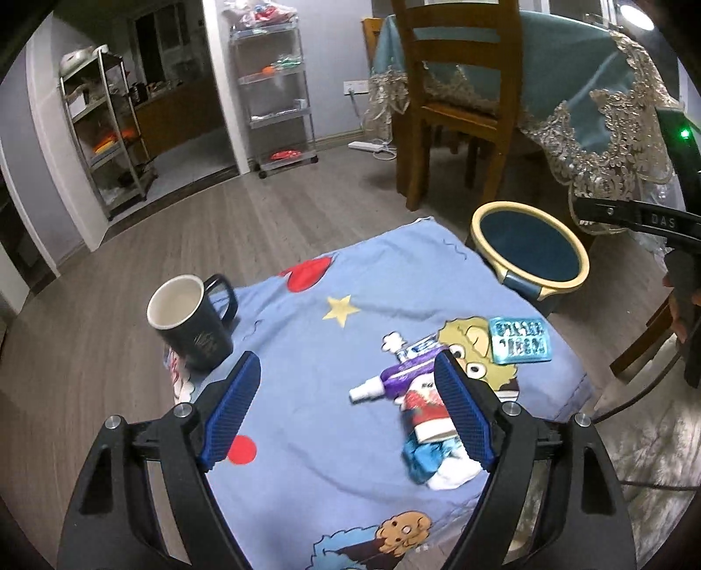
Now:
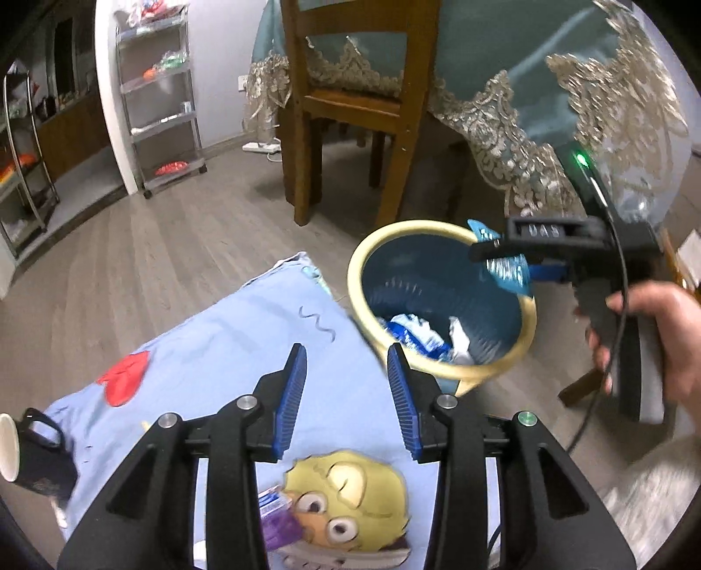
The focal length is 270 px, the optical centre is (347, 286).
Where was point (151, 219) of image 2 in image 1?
[271, 195]
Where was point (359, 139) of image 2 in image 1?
[452, 147]
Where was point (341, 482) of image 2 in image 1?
[474, 338]
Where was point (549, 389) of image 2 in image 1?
[602, 356]
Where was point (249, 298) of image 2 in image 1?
[406, 233]
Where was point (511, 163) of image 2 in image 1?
[571, 166]
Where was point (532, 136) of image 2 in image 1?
[583, 147]
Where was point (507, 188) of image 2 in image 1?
[569, 183]
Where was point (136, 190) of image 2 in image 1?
[249, 171]
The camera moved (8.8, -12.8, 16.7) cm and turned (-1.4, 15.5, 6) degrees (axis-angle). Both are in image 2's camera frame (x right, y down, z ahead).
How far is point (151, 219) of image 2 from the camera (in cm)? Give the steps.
Same point in image 1: (271, 195)
Lens distortion: too large to triangulate
Estimated depth ≈ 83.5 cm
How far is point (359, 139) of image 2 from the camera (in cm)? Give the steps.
Same point in image 1: (452, 147)
Lens distortion: too large to triangulate
Estimated depth ≈ 133.8 cm
